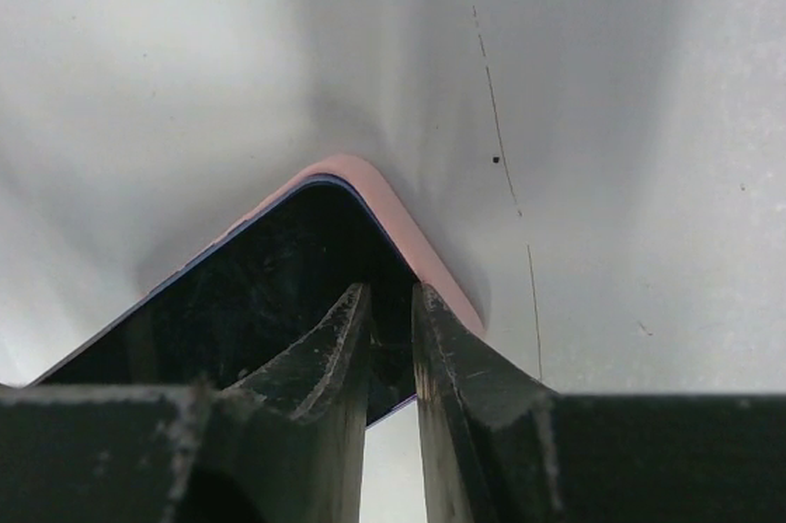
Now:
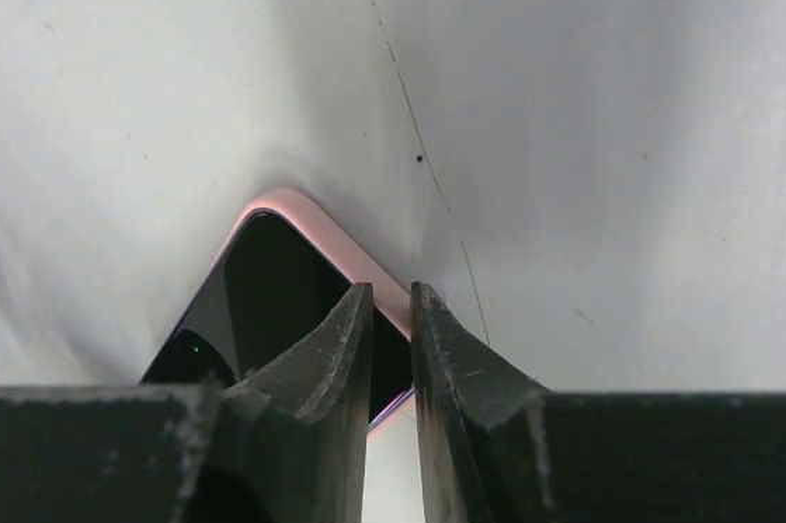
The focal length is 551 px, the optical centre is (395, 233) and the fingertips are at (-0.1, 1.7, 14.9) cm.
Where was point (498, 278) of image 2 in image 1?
[559, 284]
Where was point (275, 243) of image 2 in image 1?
[331, 213]
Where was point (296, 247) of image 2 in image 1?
[355, 219]
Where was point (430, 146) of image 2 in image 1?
[509, 149]
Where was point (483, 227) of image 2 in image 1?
[554, 235]
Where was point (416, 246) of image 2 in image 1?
[479, 242]
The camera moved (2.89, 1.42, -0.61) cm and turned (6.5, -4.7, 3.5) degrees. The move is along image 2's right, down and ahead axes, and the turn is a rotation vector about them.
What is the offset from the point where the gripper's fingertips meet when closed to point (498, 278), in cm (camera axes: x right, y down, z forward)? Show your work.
Match in image 1: (559, 284)
Lens distortion: small
With the camera's turn undone = (559, 284) rotated by (-6.5, 4.7, -3.5) degrees = (618, 338)
Disparity in x = 618 − 498 = 120 px
Pixels from centre = 618 − 395 = 223 px
Depth = (focal length × move right − pixels from centre × move ahead) ÷ disparity = (551 × 2.89 − 223 × (-0.61)) ÷ 120 = (1592.39 − (-136.03)) ÷ 120 = 1728.42 ÷ 120 = 14.4 cm
Right of the camera = (x − centre x) × depth ÷ focal length = (498 − 395) × 14.4 ÷ 551 = 2.7 cm
Down from the camera = (y − centre y) × depth ÷ focal length = (278 − 233) × 14.4 ÷ 551 = 1.2 cm
Offset = (right, down, depth) − fingertips = (2.7, 1.2, 14.4) − (-0.1, 1.7, 14.9) = (2.8, -0.5, -0.5) cm
Between the fingers? maybe
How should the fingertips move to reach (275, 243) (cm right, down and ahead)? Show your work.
Match in image 1: (331, 213)
Lens distortion: small
With the camera's turn undone = (331, 213) rotated by (-6.5, 4.7, -3.5) degrees = (377, 278)
Disparity in x = 377 − 275 = 102 px
Pixels from centre = 377 − 395 = -18 px
Depth = (focal length × move right − pixels from centre × move ahead) ÷ disparity = (551 × 2.89 − (-18) × (-0.61)) ÷ 102 = (1592.39 − 10.98) ÷ 102 = 1581.41 ÷ 102 = 15.5 cm
Right of the camera = (x − centre x) × depth ÷ focal length = (275 − 395) × 15.5 ÷ 551 = -3.4 cm
Down from the camera = (y − centre y) × depth ÷ focal length = (243 − 233) × 15.5 ÷ 551 = 0.3 cm
Offset = (right, down, depth) − fingertips = (-3.4, 0.3, 15.5) − (-0.1, 1.7, 14.9) = (-3.3, -1.4, 0.6) cm
Between the fingers? maybe
